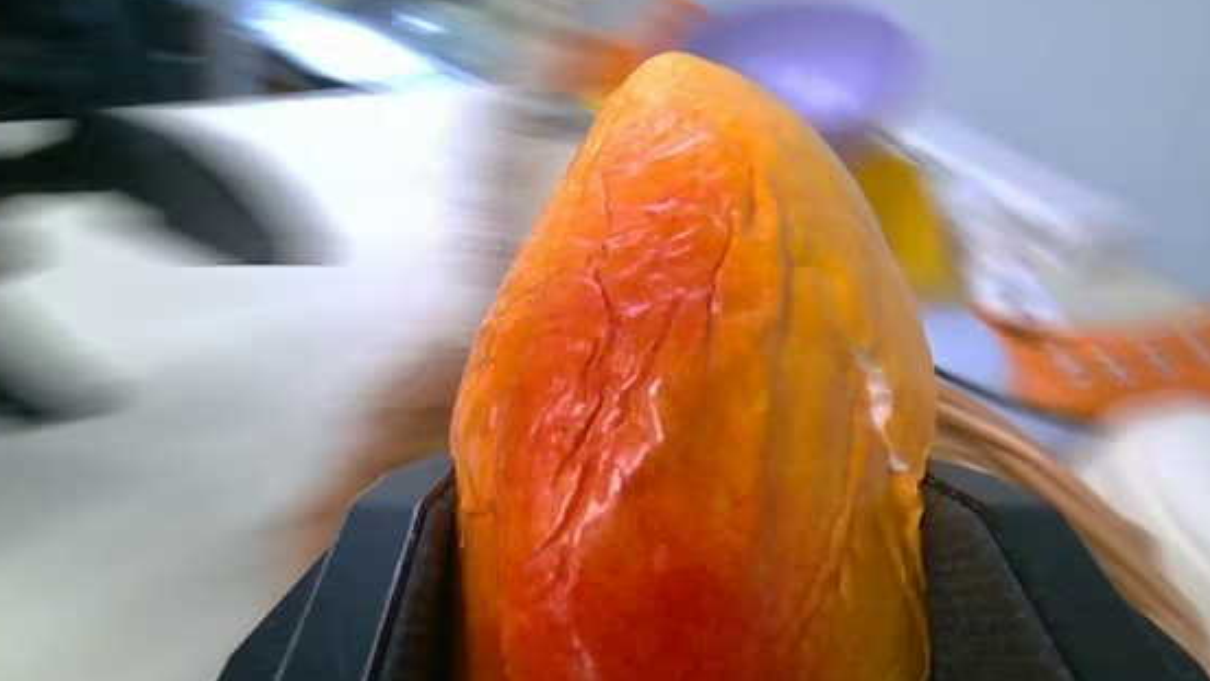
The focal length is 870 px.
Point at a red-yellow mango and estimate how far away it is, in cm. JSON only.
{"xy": [692, 509], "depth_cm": 6.7}
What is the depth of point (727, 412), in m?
0.07
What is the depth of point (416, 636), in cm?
6.8
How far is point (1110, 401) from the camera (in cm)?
40.1
